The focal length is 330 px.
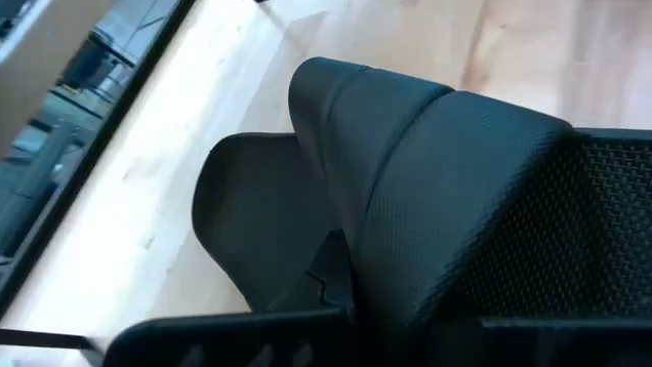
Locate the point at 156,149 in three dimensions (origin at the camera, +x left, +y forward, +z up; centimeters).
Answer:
(19.4, 37.9, 3.9)

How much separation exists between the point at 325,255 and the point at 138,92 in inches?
20.89

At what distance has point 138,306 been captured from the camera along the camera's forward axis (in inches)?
10.21

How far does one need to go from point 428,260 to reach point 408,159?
0.026 metres

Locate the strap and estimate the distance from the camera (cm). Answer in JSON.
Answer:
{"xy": [429, 184], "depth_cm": 7.4}

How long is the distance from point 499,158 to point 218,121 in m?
0.303

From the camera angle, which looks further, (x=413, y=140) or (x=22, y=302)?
(x=22, y=302)

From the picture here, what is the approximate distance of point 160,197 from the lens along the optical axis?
0.322 metres

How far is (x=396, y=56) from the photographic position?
23.1cm

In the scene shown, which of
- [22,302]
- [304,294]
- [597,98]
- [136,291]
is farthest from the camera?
[22,302]

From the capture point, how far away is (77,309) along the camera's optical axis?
0.311m

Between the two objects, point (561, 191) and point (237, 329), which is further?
point (561, 191)

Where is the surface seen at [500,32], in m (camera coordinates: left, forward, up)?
(-0.102, 0.192, 0.088)

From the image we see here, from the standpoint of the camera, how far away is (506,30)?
191 mm

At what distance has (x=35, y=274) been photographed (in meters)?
0.406

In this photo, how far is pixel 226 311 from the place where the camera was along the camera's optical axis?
0.209m

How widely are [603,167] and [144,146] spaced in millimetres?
438

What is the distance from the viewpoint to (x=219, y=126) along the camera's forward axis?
32.2 cm
